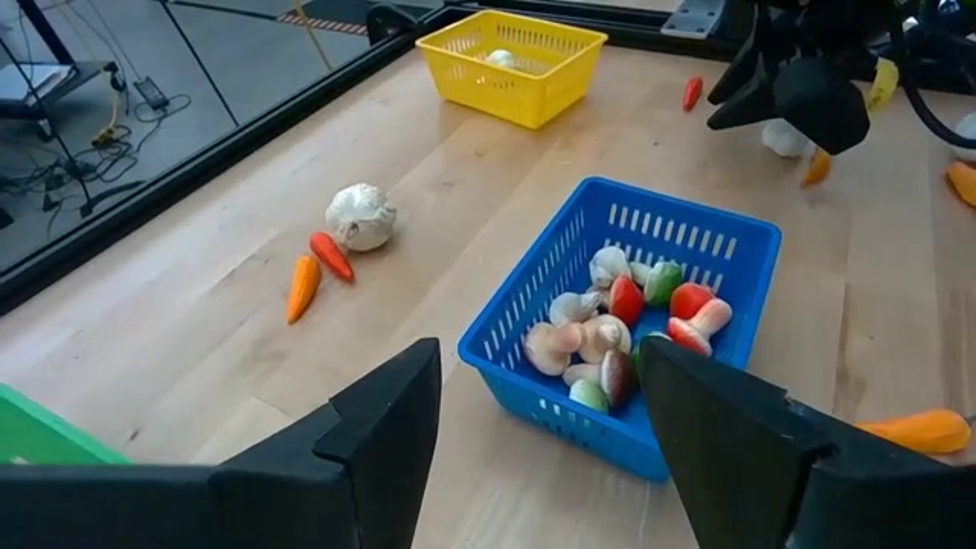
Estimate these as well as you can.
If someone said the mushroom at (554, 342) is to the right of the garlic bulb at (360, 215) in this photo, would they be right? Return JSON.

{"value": "yes"}

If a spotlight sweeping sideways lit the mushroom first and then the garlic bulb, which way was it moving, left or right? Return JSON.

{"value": "left"}

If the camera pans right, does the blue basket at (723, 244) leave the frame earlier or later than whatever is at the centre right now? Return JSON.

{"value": "later"}

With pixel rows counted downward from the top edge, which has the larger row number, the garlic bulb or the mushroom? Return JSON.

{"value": "the mushroom"}

